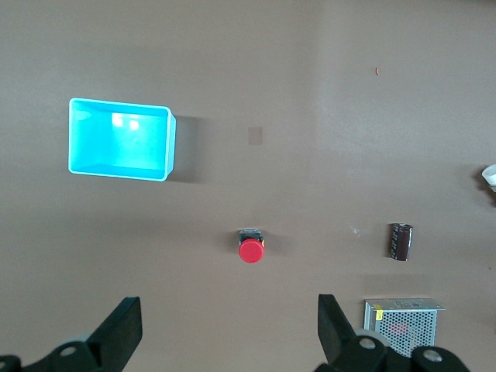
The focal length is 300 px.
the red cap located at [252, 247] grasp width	3.8cm
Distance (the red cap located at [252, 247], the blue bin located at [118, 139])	28.7cm
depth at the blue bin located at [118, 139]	50.4cm
